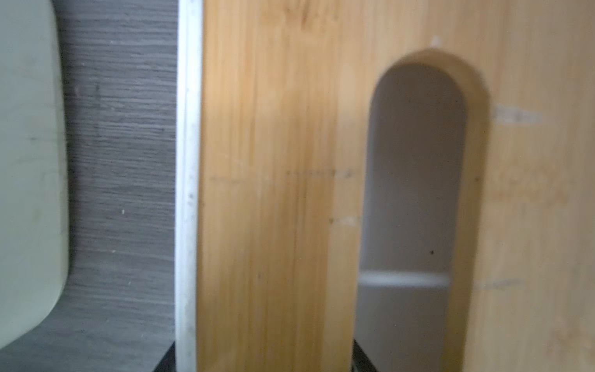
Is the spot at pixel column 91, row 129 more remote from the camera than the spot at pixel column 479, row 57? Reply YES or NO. YES.
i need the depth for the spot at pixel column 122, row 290 5.6 inches.
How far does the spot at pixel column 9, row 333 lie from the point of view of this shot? 4.2 inches.
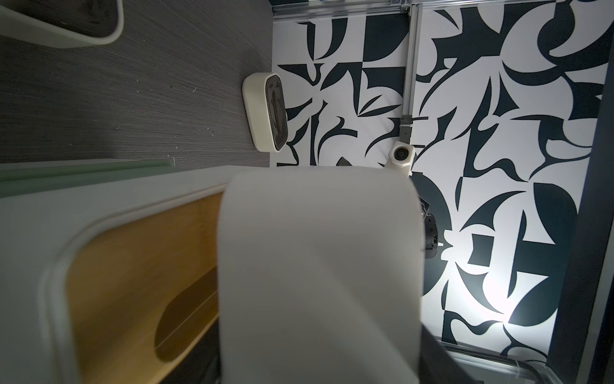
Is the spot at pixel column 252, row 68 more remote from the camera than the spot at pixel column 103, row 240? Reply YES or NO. YES.
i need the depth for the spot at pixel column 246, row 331 2.4 inches.
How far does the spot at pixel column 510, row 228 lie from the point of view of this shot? 25.9 inches.
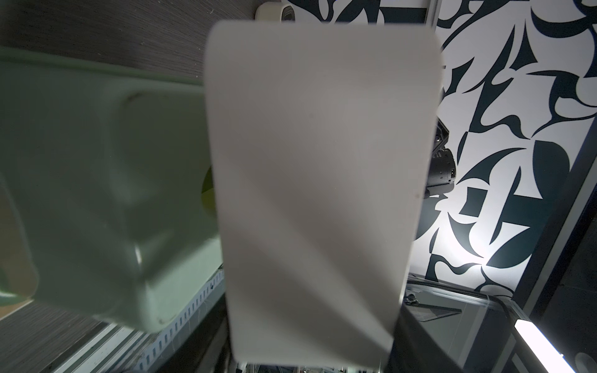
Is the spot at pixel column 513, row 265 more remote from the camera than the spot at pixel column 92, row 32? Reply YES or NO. YES.
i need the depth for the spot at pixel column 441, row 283 31.8 inches.
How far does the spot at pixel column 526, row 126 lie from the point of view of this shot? 24.9 inches.
